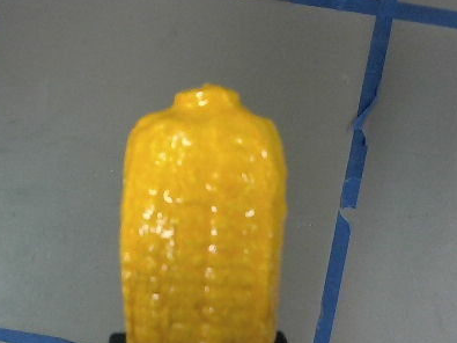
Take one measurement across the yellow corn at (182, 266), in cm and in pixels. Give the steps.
Physical span ≈ 4.1 cm
Endpoints: (120, 265), (280, 269)
Apparent span = sqrt((280 - 120)^2 + (269 - 265)^2) = 160 px
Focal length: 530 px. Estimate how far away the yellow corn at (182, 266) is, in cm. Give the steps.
Depth = focal length * physical span / apparent span = 530 * 4.1 / 160 = 13.6 cm
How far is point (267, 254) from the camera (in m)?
0.133
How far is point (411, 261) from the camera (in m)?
0.327
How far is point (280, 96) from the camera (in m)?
0.317
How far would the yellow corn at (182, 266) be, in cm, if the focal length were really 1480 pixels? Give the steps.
Depth = focal length * physical span / apparent span = 1480 * 4.1 / 160 = 37.9 cm
